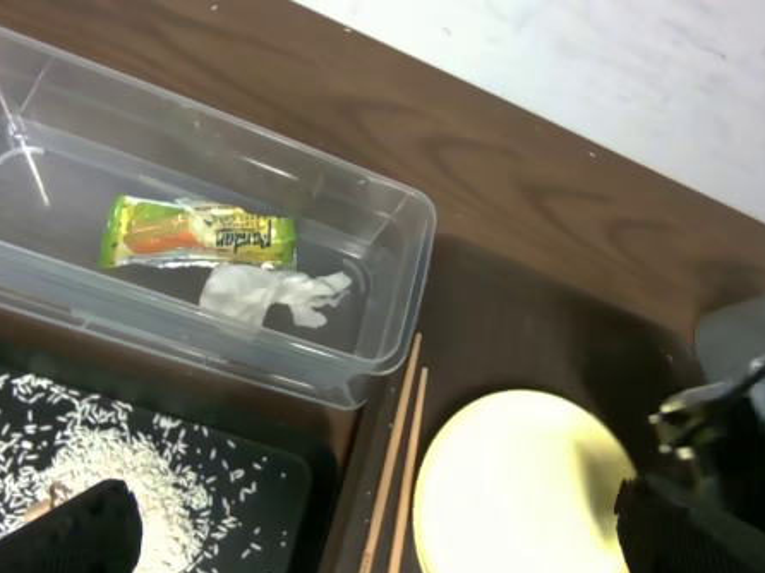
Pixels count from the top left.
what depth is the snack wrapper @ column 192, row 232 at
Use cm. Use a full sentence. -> The snack wrapper @ column 192, row 232 is at a depth of 41.0 cm.
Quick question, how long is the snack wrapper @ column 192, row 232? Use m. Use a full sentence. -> Based on the photo, the length of the snack wrapper @ column 192, row 232 is estimated at 0.131 m.
